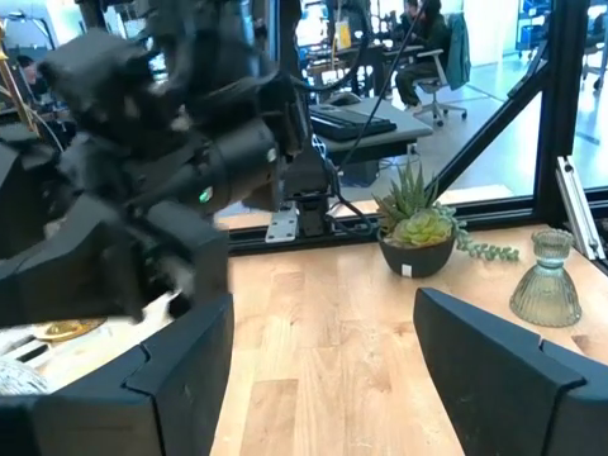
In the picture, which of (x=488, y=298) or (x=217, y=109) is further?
(x=488, y=298)

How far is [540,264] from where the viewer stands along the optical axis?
45.0cm

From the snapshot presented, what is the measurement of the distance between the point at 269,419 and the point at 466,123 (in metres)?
3.907

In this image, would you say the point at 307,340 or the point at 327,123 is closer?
the point at 307,340

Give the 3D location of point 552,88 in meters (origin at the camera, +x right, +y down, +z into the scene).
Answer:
(0.332, -0.187, 0.564)

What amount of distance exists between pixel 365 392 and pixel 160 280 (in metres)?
0.282

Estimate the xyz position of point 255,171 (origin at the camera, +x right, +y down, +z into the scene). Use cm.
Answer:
(-3.0, -3.5, 25.3)

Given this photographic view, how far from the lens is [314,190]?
665 mm

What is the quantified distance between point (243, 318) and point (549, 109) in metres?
0.503

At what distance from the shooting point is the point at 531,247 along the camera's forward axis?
0.588m

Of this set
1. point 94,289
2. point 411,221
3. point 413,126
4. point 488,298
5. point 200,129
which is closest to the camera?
point 94,289

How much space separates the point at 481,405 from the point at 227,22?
0.728 ft

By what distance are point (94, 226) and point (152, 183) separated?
4.3cm

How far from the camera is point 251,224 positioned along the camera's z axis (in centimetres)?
77.3

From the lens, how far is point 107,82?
173 millimetres

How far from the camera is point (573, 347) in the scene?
1.352 ft

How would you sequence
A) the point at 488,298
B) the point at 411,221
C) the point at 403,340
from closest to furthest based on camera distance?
the point at 403,340 → the point at 488,298 → the point at 411,221

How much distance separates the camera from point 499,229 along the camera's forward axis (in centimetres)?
64.4

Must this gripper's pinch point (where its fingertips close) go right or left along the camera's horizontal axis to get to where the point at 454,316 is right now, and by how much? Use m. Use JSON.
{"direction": "right", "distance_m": 0.027}

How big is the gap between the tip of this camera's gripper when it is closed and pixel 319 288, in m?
0.462

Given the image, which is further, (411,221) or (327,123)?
(327,123)

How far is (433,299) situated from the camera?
0.318ft

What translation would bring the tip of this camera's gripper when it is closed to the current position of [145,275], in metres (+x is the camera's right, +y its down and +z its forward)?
(-0.074, 0.001, 0.066)

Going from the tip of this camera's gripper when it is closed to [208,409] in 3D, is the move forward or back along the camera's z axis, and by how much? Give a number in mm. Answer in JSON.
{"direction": "back", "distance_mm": 29}

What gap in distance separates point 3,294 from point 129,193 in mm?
68

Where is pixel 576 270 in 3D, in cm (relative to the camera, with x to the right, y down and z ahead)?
(33.9, 5.3, 52.4)

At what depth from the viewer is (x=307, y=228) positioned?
686 mm
